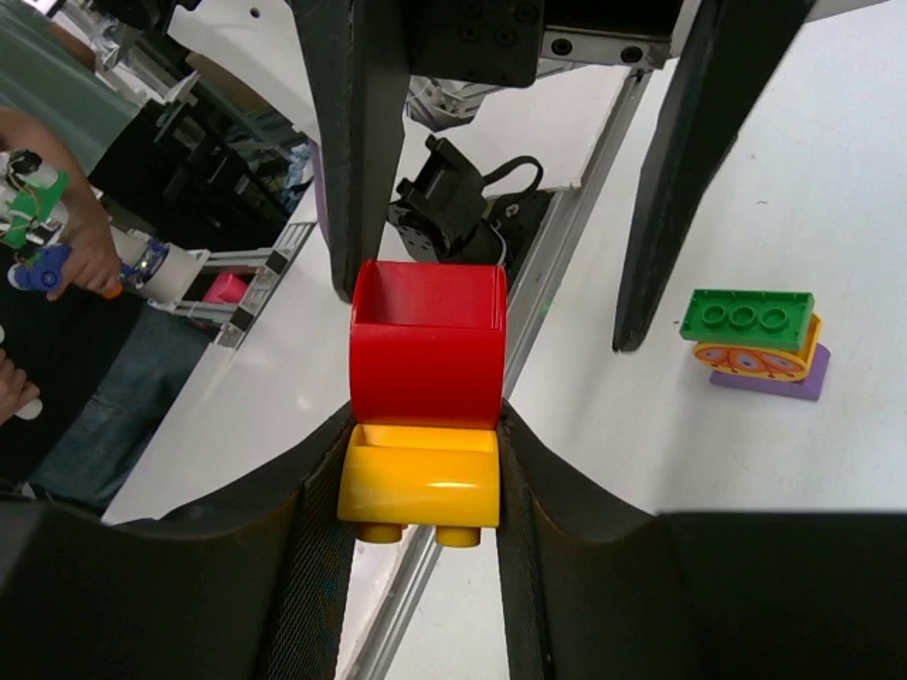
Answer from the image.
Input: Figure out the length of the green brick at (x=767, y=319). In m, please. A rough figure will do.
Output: Approximately 0.07 m.
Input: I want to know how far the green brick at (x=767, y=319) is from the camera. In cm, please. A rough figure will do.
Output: Approximately 31 cm.
